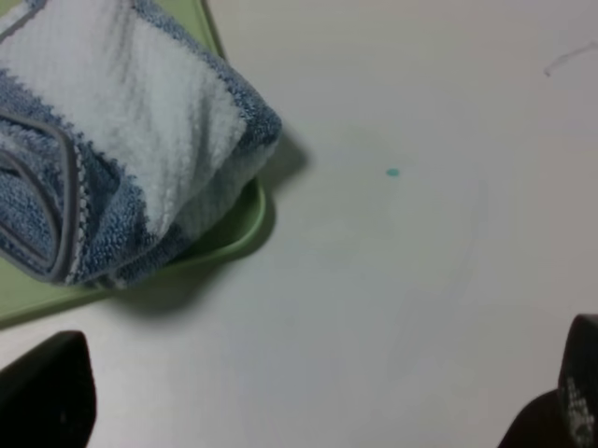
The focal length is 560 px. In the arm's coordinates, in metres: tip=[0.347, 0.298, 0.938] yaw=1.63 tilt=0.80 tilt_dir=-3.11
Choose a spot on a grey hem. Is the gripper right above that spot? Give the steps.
Grey hem: pixel (68, 201)
Spot straight below the gripper: (296, 428)
Error right in the picture ≈ -0.112 m
Error up in the picture ≈ 0.099 m
Picture right, in the arm's axes = (cos(yaw), sin(yaw)) = (cos(1.63), sin(1.63)) = (-0.059, 0.998)
Picture up, in the arm's axes = (-sin(yaw), cos(yaw)) = (-0.998, -0.059)
Move = error right × picture right + error up × picture up = -0.112 × (-0.059, 0.998) + 0.099 × (-0.998, -0.059) = (-0.092, -0.118) m
Goal = tip + move = (0.347, 0.298) + (-0.092, -0.118) = (0.255, 0.180) m
Distance to move = √((-0.092)² + (-0.118)²) = 0.150 m
Lined up (within 0.02 m)? 0.150 ≥ 0.02, so no
